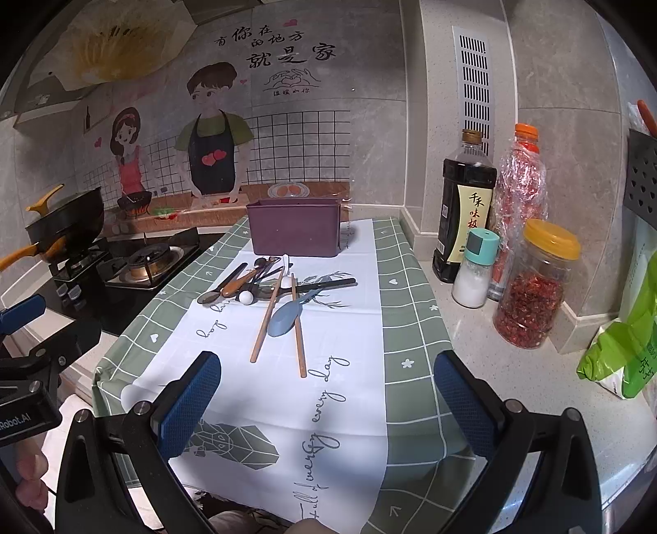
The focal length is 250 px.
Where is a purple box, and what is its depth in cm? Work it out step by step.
Position in the image: (295, 227)
Edge pixels: (249, 225), (339, 227)
Size in pixels = √((339 - 249)² + (227 - 225)²) = 90 px
Physical size ≈ 18.4 cm
Depth = focal length · physical size / size in pixels = 250 · 18.4 / 90 = 51.1 cm
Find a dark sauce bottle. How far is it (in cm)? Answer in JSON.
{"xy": [464, 210], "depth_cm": 34.8}
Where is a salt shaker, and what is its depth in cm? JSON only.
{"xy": [476, 269], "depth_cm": 32.8}
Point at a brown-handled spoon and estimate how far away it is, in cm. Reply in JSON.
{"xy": [238, 284], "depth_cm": 42.0}
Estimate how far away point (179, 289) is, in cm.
40.4
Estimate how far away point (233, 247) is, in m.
0.563
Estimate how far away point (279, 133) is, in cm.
57.9
